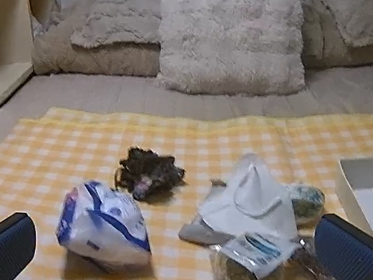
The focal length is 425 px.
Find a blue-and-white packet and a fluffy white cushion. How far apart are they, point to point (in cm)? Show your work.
Blue-and-white packet: at (104, 226), depth ≈ 42.1 cm
Fluffy white cushion: at (232, 21), depth ≈ 96.8 cm
Gap in the image plane ≈ 39.3 cm
Depth gap = 96.8 − 42.1 = 54.7 cm
Total distance = √(gap in the image plane² + depth gap²) = √(39.3² + 54.7²) = 67.4 cm
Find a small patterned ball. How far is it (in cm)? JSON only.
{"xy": [306, 202], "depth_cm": 50.6}
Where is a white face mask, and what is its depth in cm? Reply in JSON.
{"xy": [252, 202], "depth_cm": 52.7}
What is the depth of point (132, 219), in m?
0.46
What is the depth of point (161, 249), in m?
0.48
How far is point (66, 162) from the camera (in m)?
0.68
